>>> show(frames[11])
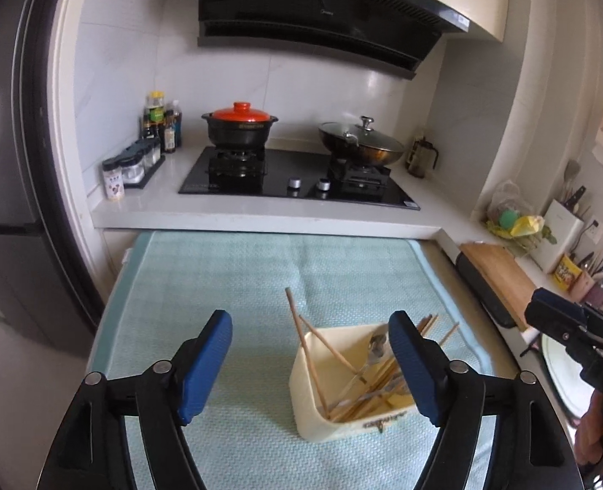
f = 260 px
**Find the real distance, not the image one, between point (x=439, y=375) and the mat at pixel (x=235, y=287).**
about 48.1 cm

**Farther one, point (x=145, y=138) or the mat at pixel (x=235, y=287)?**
point (x=145, y=138)

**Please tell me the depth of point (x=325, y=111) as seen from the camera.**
about 102.9 cm

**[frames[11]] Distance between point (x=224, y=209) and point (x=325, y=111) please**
about 70.3 cm

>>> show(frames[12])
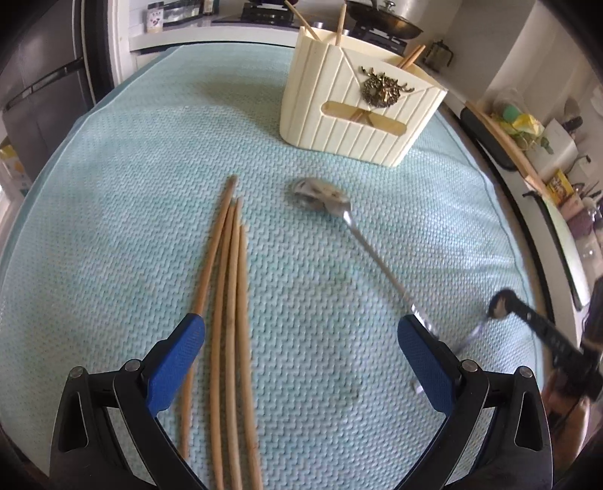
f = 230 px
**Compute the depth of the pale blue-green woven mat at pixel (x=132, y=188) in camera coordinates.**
about 17.8 cm

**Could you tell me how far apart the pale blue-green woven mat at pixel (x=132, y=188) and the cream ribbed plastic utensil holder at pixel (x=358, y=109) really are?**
about 23.6 cm

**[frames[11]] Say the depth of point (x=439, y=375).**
about 6.9 cm

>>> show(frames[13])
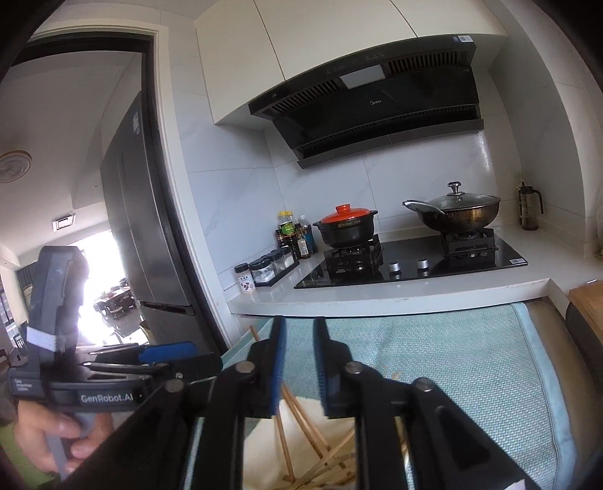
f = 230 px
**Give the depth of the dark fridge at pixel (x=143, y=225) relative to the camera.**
about 92.4 cm

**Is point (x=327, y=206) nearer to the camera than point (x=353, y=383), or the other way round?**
point (x=353, y=383)

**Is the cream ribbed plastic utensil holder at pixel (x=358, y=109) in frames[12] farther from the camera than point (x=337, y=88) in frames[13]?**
no

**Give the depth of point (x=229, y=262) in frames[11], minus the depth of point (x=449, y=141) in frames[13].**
-19.9 cm

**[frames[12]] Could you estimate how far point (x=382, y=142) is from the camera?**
about 23.4 cm

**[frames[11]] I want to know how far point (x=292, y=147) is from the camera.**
about 109.5 cm

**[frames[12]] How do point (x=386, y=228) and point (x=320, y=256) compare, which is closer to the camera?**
point (x=320, y=256)

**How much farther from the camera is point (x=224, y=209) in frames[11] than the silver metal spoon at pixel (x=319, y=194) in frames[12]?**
41.6 cm

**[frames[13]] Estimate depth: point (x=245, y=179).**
about 100.3 cm

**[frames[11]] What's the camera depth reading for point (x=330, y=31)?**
about 69.6 cm

